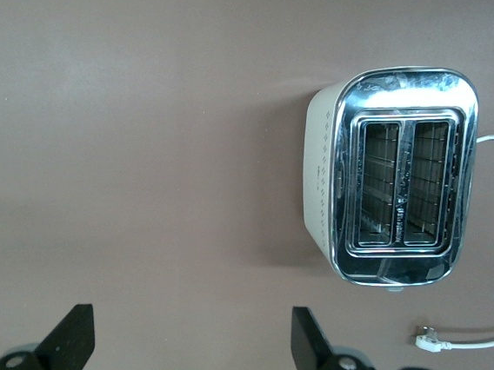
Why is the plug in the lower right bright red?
It isn't red; it's white.
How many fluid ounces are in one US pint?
16 US fluid ounces
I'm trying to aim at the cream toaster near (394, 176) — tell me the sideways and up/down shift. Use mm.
right by 216 millimeters, up by 51 millimeters
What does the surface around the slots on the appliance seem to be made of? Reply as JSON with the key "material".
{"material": "shiny metal"}
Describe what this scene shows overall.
A two-slot toaster with a shiny metal top and pale sides sits on a plain greyish-beige surface, seen from above. A white cord and a white plug lie near the right edge. Two dark gripper fingers reach in from the bottom of the view.
